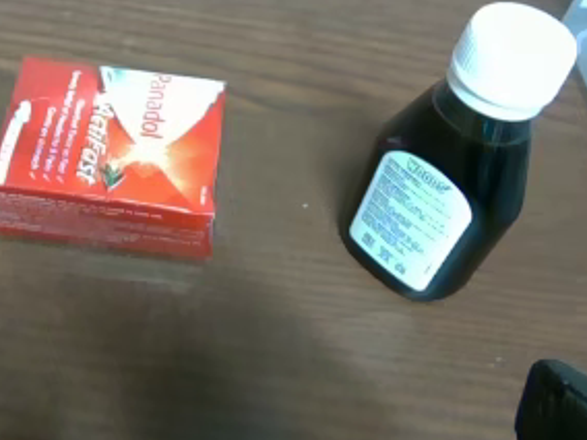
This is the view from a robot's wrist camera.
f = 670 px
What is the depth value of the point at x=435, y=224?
23.6 cm.

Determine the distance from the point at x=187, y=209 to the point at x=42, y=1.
17.5 cm.

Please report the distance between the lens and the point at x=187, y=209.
23.6 cm.

